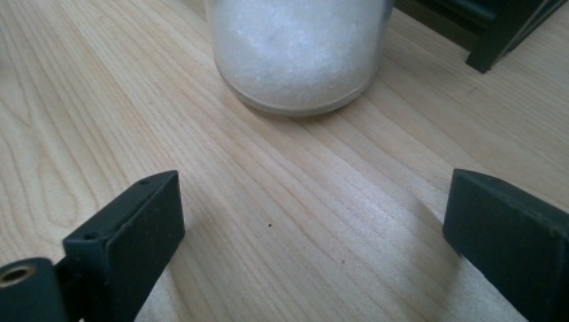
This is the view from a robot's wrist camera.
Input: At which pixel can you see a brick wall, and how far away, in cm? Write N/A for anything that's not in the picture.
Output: N/A
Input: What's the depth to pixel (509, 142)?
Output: 13.8 centimetres
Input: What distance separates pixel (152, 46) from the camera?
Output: 17.3 centimetres
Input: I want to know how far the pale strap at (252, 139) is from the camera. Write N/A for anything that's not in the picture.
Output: N/A
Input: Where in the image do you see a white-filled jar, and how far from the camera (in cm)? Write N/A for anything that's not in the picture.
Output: (299, 46), 11.3 centimetres
